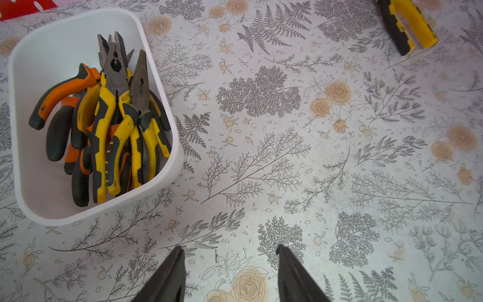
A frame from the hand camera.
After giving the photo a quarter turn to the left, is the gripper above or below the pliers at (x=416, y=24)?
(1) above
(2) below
2
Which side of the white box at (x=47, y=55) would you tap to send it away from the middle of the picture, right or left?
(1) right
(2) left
1
